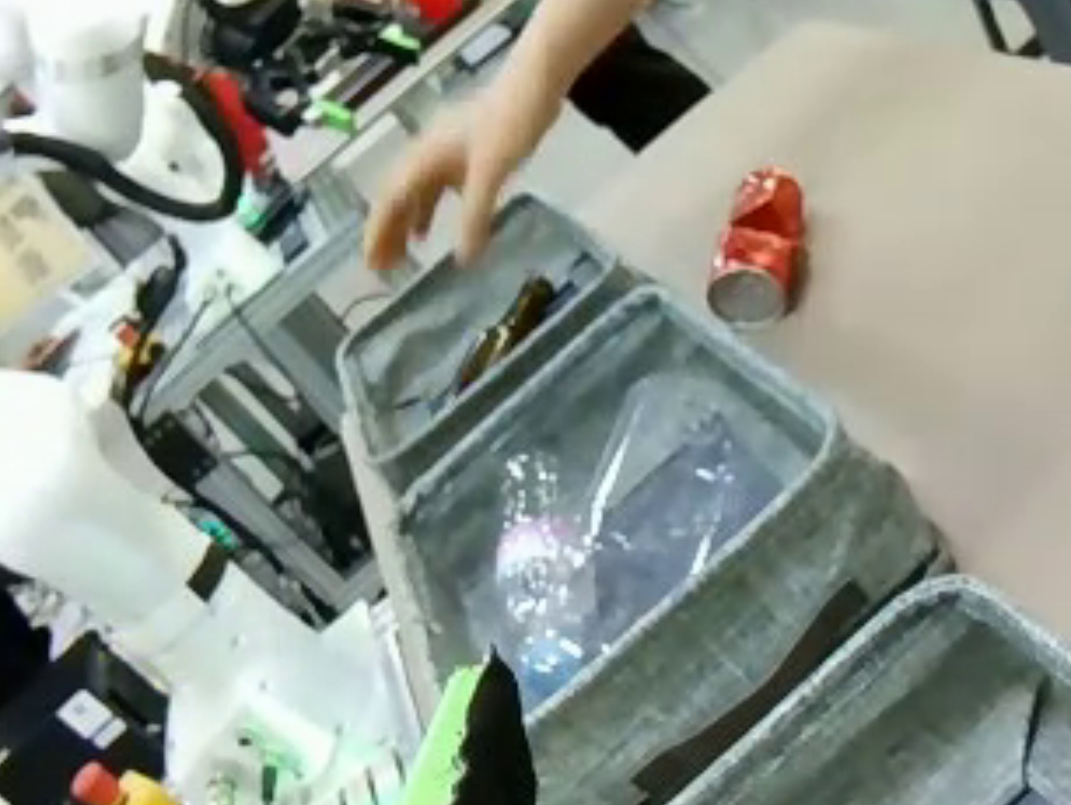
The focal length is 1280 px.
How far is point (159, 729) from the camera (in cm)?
223.1
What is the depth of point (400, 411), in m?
1.011
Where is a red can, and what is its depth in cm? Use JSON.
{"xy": [764, 236], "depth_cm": 81.2}
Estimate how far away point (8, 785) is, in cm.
211.7
